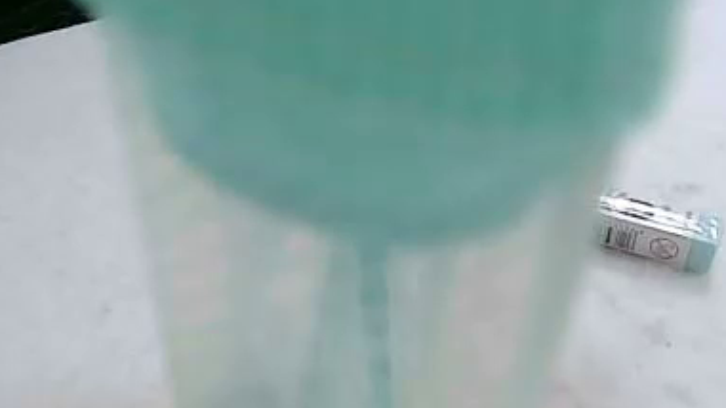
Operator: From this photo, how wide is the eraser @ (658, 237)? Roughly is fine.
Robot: Around 2 centimeters
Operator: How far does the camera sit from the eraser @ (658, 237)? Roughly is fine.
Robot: Around 31 centimeters
